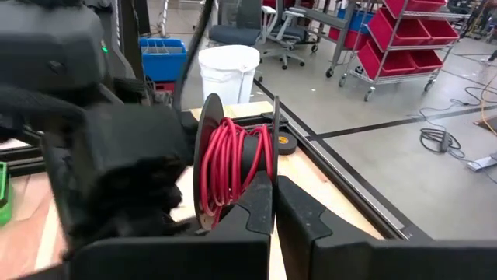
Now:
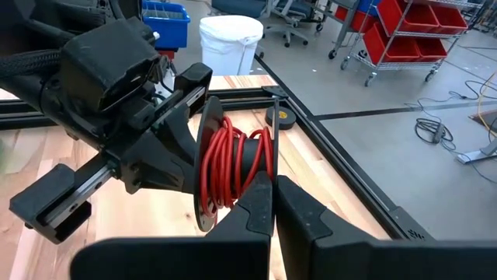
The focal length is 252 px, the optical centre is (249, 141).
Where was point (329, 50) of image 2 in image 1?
[326, 69]
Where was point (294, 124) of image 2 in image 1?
[296, 149]
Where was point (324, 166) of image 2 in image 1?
[329, 189]
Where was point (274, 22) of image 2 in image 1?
[270, 47]
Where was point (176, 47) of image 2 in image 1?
[176, 78]
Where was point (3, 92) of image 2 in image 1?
[16, 142]
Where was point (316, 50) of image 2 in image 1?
[313, 70]
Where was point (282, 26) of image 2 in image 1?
[278, 50]
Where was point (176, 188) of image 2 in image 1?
moved
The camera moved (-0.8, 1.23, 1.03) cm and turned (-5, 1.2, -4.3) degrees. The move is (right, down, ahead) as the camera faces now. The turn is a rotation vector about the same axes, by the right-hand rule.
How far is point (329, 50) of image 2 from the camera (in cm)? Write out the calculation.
Same point in image 1: (326, 69)
Lens distortion: small
Without the rotation = (326, 69) rotated by (5, -1.2, 4.3) degrees = (328, 51)
Parallax in x = 328 - 329 = -1 px, too small to triangulate
Depth ~ 360.8 cm
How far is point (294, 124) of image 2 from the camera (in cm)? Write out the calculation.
Same point in image 1: (296, 149)
Lens distortion: small
Without the rotation = (296, 149) rotated by (5, -1.2, 4.3) degrees = (291, 130)
Parallax in y = 130 - 124 = 6 px, too small to triangulate
Depth ~ 64.3 cm
